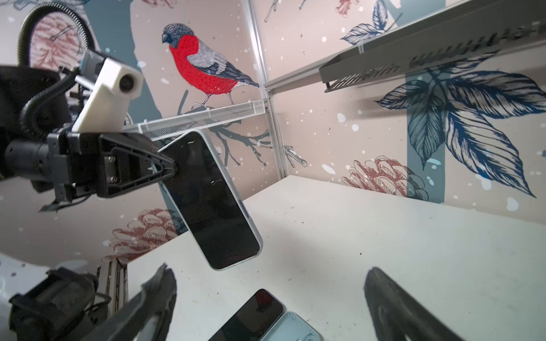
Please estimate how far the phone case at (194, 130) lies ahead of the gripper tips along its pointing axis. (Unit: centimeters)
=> About 13.6 cm
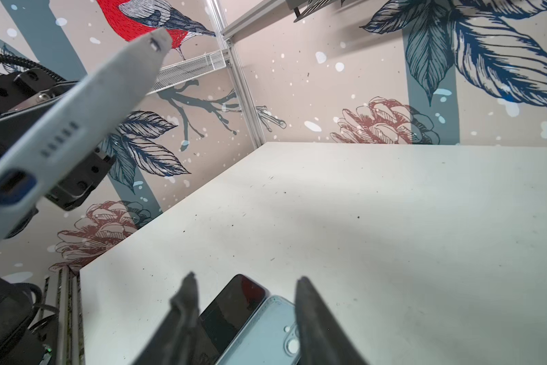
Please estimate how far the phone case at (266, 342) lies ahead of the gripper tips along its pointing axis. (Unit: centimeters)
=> About 8.9 cm
